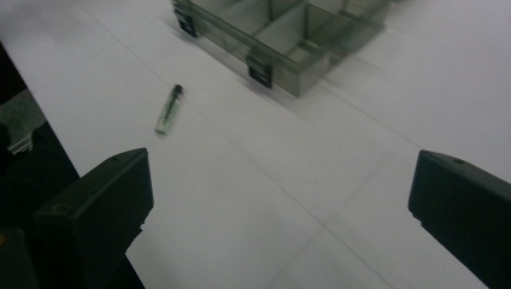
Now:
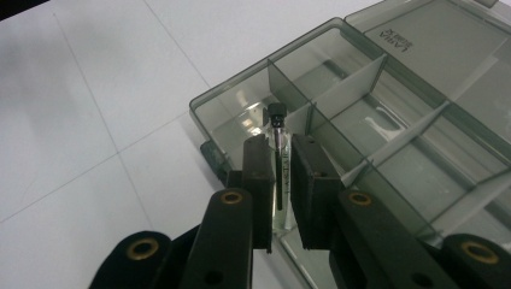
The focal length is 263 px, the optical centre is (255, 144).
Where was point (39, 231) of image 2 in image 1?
[70, 86]
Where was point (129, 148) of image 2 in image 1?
[126, 37]
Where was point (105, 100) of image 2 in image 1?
[104, 19]
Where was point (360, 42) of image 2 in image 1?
out of view
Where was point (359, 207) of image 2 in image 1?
on the gripper
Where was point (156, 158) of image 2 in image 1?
[145, 38]
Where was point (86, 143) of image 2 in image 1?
[95, 41]
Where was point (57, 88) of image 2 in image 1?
[67, 20]
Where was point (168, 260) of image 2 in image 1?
on the gripper
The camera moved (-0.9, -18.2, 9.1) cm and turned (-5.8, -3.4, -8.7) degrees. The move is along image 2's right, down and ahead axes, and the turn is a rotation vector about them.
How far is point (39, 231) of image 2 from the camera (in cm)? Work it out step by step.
Match in image 1: (70, 86)
Lens distortion: small
Corrected for the turn = (70, 86) rotated by (5.8, 3.4, 8.7) degrees = (99, 34)
Parallax in y = 34 - 231 = -197 px
Pixels from centre = 34 - 144 = -110 px
Depth = (focal length · move down - pixels from centre · move ahead) / parallax = (263 · (-18.2) - (-110) · 9.1) / (-197) = (-4786.6 - (-1001)) / (-197) = -3785.6 / (-197) = 19.2 cm
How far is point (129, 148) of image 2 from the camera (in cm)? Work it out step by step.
Match in image 1: (126, 37)
Lens distortion: small
Corrected for the turn = (126, 37) rotated by (5.8, 3.4, 8.7) degrees = (159, -10)
Parallax in y = -10 - 148 = -158 px
Pixels from centre = -10 - 144 = -154 px
Depth = (focal length · move down - pixels from centre · move ahead) / parallax = (263 · (-18.2) - (-154) · 9.1) / (-158) = (-4786.6 - (-1401.4)) / (-158) = -3385.2 / (-158) = 21.4 cm
